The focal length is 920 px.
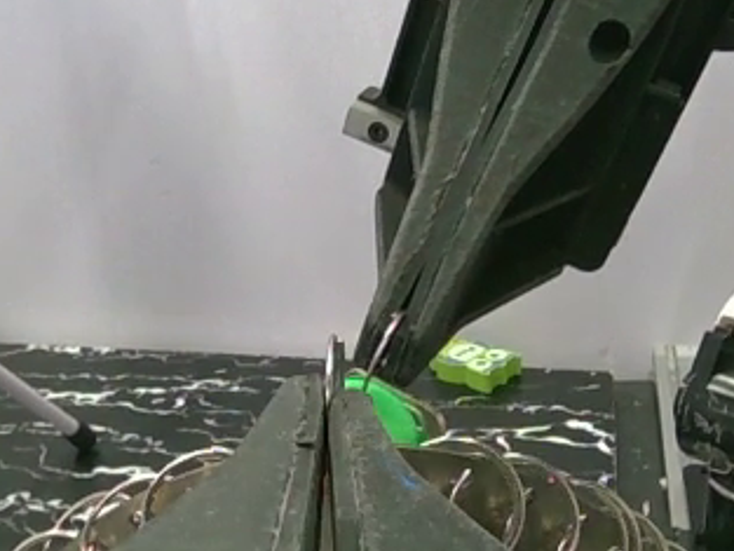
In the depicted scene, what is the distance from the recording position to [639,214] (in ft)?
2.566

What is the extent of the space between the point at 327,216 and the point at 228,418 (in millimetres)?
200

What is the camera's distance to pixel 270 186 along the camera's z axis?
82.9cm

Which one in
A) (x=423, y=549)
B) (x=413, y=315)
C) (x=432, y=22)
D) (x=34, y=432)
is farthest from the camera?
(x=34, y=432)

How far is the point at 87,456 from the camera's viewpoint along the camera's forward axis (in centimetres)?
71.6

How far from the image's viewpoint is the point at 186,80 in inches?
31.91

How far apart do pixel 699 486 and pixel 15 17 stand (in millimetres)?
697

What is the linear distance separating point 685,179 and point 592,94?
61.4 cm

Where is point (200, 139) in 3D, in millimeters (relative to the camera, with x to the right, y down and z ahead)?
(-151, -123, 829)

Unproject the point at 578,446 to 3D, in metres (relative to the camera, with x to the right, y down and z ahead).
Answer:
(0.158, 0.128, 0.690)

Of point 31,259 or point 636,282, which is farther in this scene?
point 31,259

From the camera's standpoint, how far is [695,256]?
78.4 cm

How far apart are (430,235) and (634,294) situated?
66.9 cm

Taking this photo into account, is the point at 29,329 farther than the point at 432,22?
Yes

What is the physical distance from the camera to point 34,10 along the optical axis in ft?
2.704

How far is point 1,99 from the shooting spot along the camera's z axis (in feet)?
2.856

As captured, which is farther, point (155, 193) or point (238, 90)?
point (155, 193)

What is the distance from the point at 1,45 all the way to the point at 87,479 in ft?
1.391

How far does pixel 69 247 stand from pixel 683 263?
583 millimetres

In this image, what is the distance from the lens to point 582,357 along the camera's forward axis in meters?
0.844

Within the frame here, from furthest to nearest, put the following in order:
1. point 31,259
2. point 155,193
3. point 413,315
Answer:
point 31,259 → point 155,193 → point 413,315

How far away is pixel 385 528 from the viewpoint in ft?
0.281

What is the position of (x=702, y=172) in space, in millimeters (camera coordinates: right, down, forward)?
(272, -84, 756)
